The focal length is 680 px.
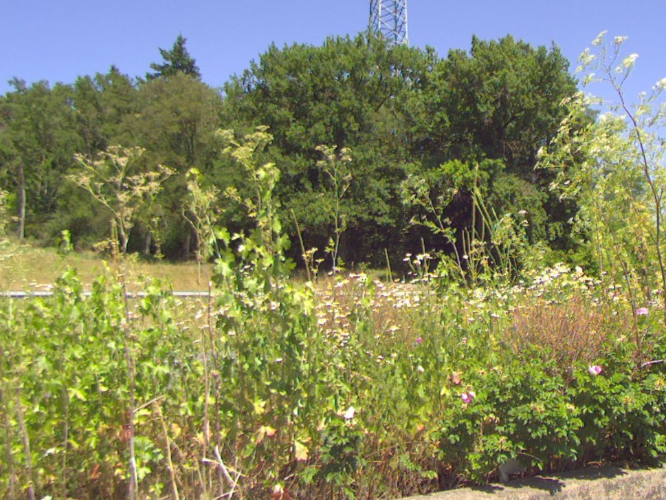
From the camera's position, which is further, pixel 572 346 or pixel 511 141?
pixel 511 141

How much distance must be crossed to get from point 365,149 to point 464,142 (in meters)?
9.94

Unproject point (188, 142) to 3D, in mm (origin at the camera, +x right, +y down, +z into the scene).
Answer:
(-13097, -9488, 63860)

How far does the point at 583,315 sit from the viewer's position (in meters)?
2.73

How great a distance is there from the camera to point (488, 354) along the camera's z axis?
2.66m

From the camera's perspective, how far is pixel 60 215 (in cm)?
7415

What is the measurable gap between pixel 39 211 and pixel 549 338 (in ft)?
280

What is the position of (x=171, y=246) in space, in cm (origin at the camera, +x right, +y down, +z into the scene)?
(-1536, -26, 6654)

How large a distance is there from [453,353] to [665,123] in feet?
4.72

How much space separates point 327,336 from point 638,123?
6.26 ft

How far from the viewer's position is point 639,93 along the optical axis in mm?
3233

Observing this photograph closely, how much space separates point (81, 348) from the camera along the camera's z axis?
237 cm

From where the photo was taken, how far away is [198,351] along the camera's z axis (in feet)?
8.76

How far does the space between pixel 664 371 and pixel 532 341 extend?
23.7 inches

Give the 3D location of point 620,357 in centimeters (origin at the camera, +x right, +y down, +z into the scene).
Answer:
(114, 41, 259)

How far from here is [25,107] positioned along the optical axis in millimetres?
77549

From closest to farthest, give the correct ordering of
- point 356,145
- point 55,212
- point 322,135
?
point 356,145 → point 322,135 → point 55,212

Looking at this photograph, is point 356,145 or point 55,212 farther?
point 55,212

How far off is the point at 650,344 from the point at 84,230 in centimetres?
7517

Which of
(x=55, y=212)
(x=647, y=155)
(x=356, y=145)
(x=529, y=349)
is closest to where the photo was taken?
(x=529, y=349)

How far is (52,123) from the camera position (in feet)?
268

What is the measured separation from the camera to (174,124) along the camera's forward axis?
6020 cm

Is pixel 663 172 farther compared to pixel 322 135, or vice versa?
pixel 322 135
